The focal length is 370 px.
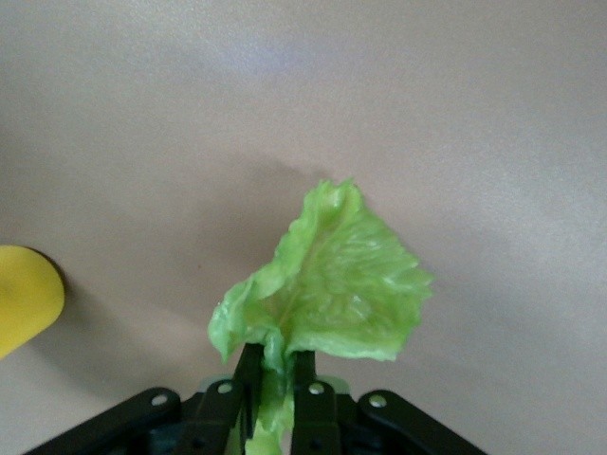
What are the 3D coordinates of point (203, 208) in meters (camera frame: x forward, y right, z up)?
(0.177, -0.049, 0.010)

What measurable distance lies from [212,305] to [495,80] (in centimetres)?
17.1

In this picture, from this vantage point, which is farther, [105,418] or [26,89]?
[26,89]

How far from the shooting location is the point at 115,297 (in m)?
0.19

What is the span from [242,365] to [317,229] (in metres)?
0.06

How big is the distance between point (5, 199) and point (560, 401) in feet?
1.01

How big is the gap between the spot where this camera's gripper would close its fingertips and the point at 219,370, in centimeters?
5.2

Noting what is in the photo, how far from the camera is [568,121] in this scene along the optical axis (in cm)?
16.4

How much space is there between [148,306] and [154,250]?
3.1cm

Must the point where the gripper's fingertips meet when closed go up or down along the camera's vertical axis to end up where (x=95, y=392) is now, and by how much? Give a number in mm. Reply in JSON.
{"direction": "down", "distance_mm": 32}

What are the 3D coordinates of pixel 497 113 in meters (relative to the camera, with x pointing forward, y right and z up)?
(0.164, 0.086, 0.052)

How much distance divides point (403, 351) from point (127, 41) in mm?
199

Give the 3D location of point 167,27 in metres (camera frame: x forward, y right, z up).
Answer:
(0.158, -0.060, 0.088)

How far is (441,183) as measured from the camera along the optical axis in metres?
0.17

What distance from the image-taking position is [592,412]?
0.20 metres

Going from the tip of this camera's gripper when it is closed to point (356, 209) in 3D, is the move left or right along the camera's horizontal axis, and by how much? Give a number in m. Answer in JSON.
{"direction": "right", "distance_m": 0.033}

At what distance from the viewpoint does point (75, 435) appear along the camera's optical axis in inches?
3.75

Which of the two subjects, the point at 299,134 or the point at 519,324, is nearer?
the point at 299,134

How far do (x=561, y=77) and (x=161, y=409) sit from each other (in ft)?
0.66

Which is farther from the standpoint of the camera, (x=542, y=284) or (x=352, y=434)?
(x=542, y=284)

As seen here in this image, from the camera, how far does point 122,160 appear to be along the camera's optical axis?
6.79 inches

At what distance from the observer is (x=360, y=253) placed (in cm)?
15.5

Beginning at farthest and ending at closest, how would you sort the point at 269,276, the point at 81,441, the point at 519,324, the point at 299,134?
the point at 519,324, the point at 299,134, the point at 269,276, the point at 81,441

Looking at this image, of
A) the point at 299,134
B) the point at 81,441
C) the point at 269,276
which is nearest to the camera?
the point at 81,441

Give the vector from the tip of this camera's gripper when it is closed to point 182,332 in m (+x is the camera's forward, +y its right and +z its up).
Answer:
(0.029, -0.054, 0.005)

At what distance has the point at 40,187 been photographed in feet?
0.58

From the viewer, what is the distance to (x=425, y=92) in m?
0.16
